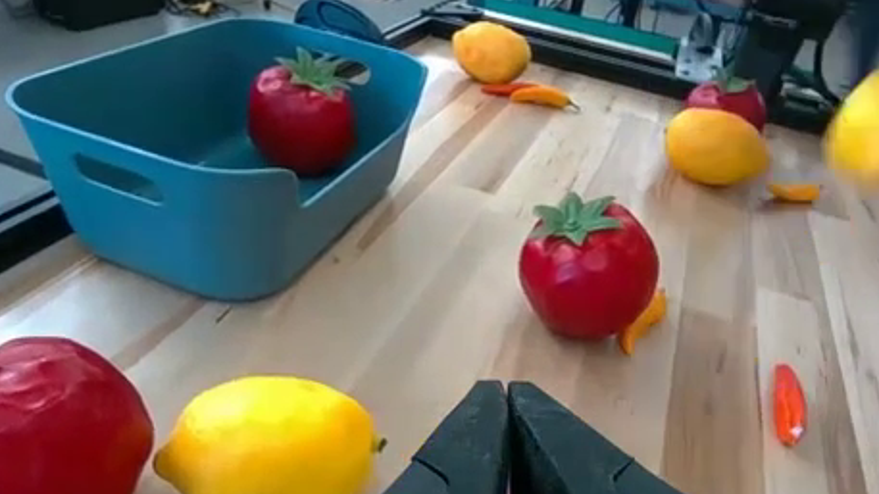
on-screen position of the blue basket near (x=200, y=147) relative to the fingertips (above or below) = Above
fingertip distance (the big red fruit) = 136 mm
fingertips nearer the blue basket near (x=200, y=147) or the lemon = The lemon
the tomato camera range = 283 mm
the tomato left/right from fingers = Right 51 mm
